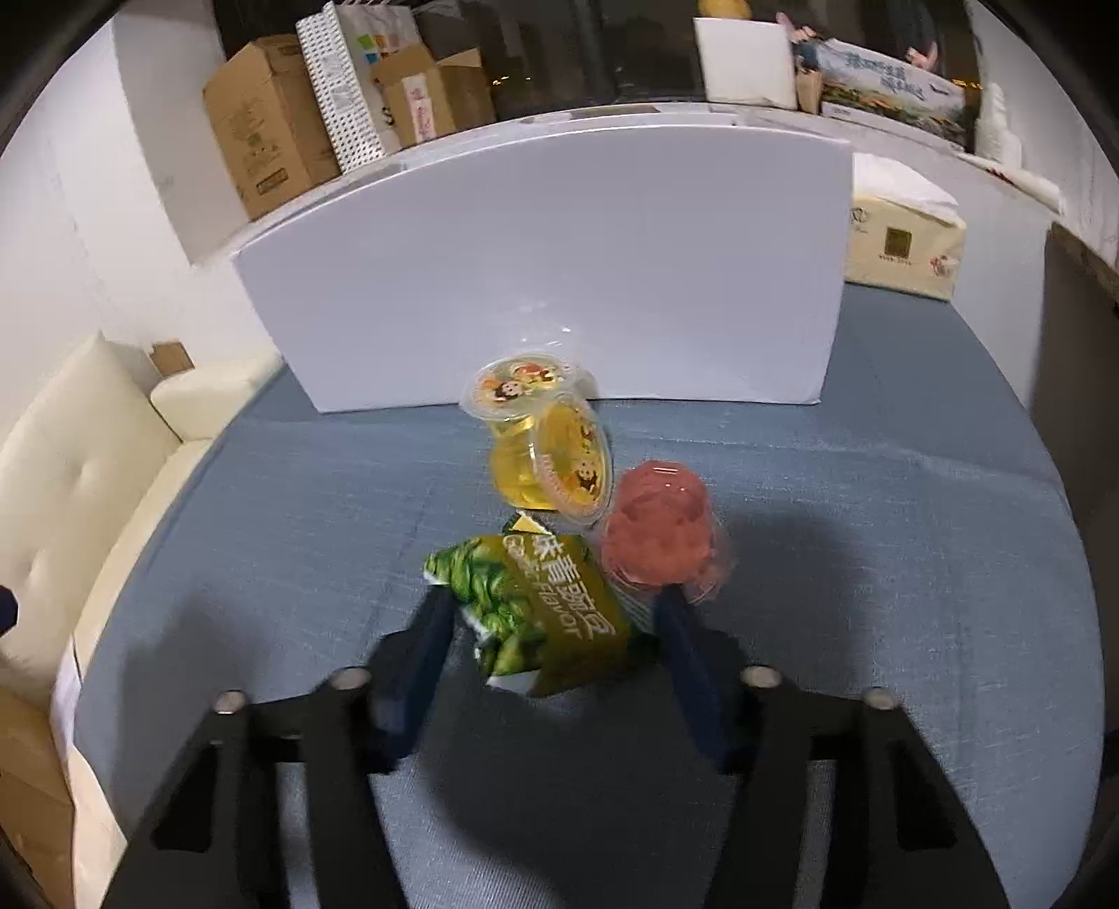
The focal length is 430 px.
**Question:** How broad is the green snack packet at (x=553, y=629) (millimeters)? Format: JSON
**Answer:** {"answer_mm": 36}

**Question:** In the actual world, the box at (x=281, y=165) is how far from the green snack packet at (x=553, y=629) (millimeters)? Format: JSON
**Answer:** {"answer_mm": 929}

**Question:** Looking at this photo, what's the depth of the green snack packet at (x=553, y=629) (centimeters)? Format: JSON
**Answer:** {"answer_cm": 9.8}

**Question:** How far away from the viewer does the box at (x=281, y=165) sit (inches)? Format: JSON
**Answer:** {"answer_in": 20.8}

